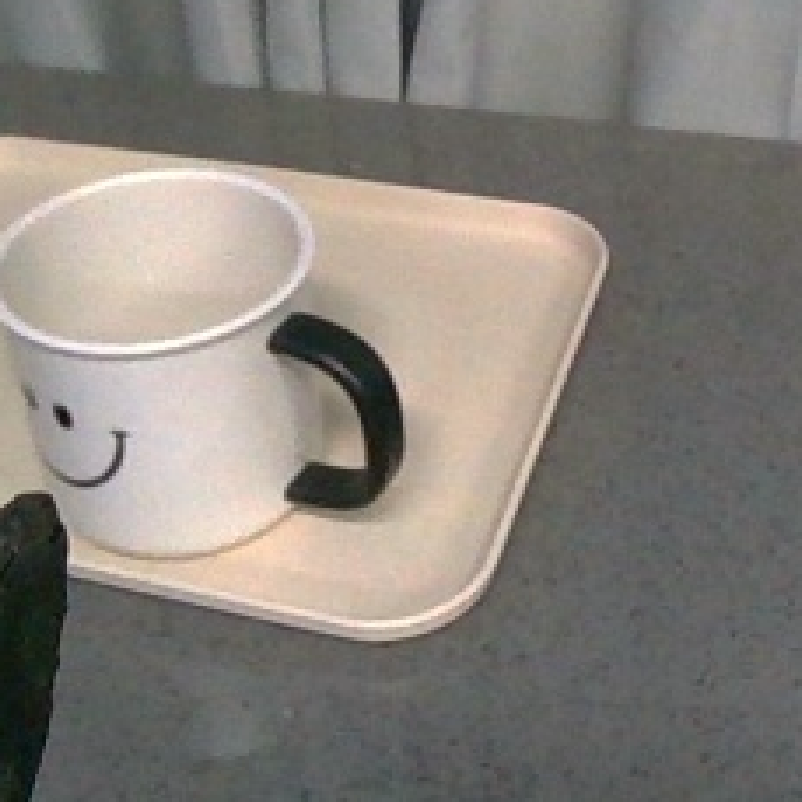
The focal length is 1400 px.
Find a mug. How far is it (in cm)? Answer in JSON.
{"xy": [145, 285], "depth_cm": 46.7}
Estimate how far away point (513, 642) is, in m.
0.397
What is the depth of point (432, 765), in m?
0.363
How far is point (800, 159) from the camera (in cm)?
63.8
